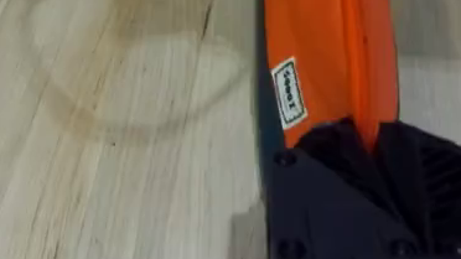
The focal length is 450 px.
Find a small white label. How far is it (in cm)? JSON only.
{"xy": [290, 93], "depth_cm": 22.8}
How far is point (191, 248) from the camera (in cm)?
24.5
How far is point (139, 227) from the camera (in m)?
0.25
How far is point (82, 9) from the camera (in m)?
0.31
